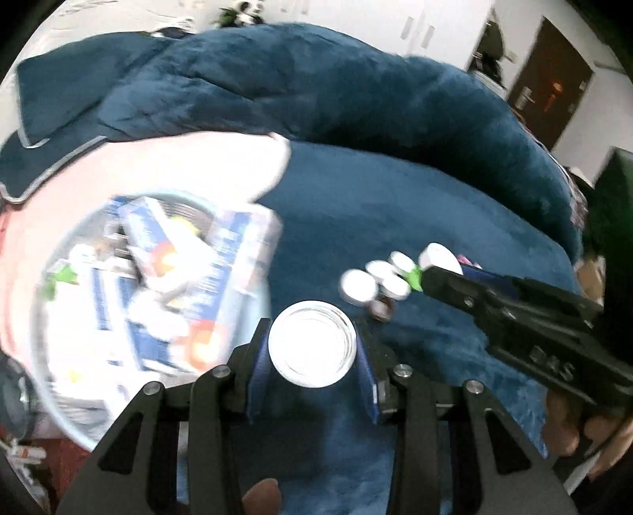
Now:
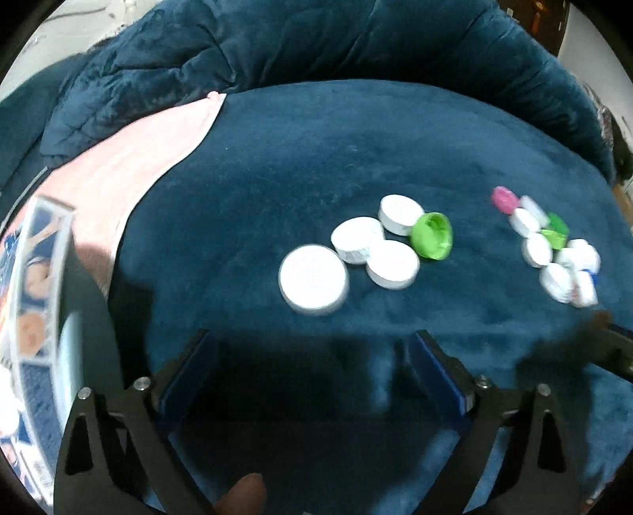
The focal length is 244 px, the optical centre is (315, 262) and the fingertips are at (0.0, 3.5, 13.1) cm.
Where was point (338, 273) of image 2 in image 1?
[371, 286]
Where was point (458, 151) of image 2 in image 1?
[446, 227]
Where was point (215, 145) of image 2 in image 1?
[287, 186]
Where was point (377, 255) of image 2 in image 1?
[389, 281]
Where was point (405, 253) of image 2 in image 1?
[403, 284]
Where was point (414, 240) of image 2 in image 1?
[410, 280]
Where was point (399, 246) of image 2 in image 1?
[401, 280]
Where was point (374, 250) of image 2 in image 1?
[386, 278]
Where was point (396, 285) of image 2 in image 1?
[397, 297]
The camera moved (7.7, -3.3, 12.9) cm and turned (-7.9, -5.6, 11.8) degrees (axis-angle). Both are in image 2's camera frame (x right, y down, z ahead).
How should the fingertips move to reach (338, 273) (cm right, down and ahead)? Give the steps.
In image 1: (371, 286)
Lens distortion: small
Without the rotation = (371, 286) rotated by (7.9, 5.6, -11.8) degrees = (397, 238)
Disparity in x = 397 − 338 = 59 px
Pixels from centre = 397 − 315 = 82 px
Depth = (focal length × move right − pixels from centre × move ahead) / disparity = (244 × 7.7 − 82 × 12.9) / 59 = (1878.8 − 1057.8) / 59 = 821 / 59 = 13.9 cm
Right of the camera = (x − centre x) × depth / focal length = (338 − 315) × 13.9 / 244 = 1.3 cm
Down from the camera = (y − centre y) × depth / focal length = (273 − 262) × 13.9 / 244 = 0.6 cm
From the fingertips = (right, down, depth) − fingertips = (1.3, 0.6, 13.9) − (0.0, 3.5, 13.1) = (1.3, -2.9, 0.8) cm
Between the fingers? no
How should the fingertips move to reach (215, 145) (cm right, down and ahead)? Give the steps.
In image 1: (287, 186)
Lens distortion: too large to triangulate
Depth ≈ 24.2 cm
Right of the camera ≈ -11.7 cm
Down from the camera ≈ -13.6 cm
From the fingertips = (right, down, depth) − fingertips = (-11.7, -13.6, 24.2) − (0.0, 3.5, 13.1) = (-11.7, -17.1, 11.1) cm
Between the fingers? no
